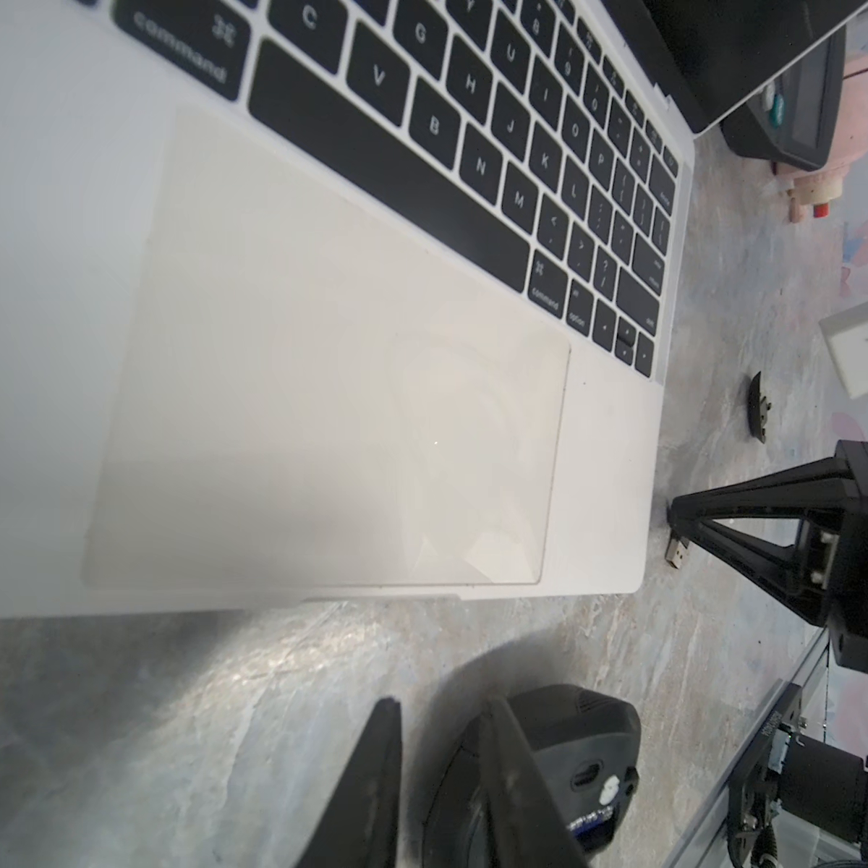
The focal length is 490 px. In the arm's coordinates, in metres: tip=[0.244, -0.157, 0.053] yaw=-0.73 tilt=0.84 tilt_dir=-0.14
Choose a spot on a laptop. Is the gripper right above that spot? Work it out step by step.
Laptop: pixel (224, 287)
Where the gripper would land: (337, 645)
Offset right in the image ≈ -0.027 m
Offset up in the image ≈ 0.080 m
Image right, in the arm's axes = (cos(yaw), sin(yaw)) = (cos(-0.73), sin(-0.73)) = (0.745, -0.667)
Image up, in the arm's axes = (-sin(yaw), cos(yaw)) = (0.667, 0.745)
Move = offset right * image right + offset up * image up = -0.027 * (0.745, -0.667) + 0.080 * (0.667, 0.745) = (0.033, 0.078) m
Goal = tip + move = (0.244, -0.157) + (0.033, 0.078) = (0.277, -0.079) m
Distance to move = sqrt(0.033^2 + 0.078^2) = 0.085 m
Lined up (within 0.02 m)? 0.085 >= 0.02, so no
